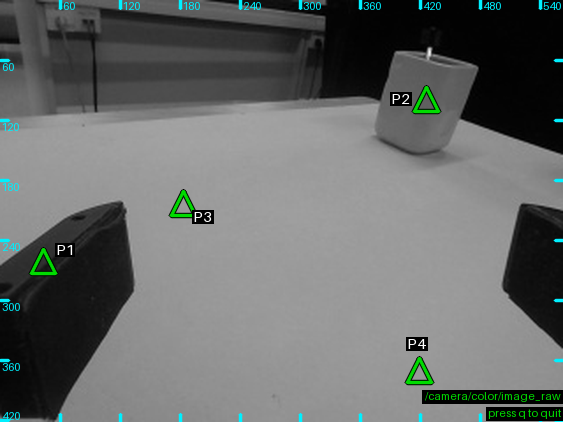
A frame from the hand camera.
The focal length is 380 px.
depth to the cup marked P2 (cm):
44.0
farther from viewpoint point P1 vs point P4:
point P4
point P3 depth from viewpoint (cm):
29.5
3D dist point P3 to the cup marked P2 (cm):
30.8
